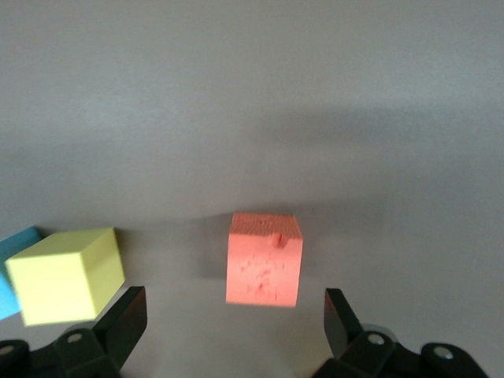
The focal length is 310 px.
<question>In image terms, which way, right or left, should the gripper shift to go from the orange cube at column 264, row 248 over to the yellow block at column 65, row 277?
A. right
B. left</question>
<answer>B.</answer>
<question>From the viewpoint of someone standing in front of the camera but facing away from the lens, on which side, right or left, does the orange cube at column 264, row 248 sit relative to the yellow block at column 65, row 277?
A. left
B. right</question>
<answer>B.</answer>
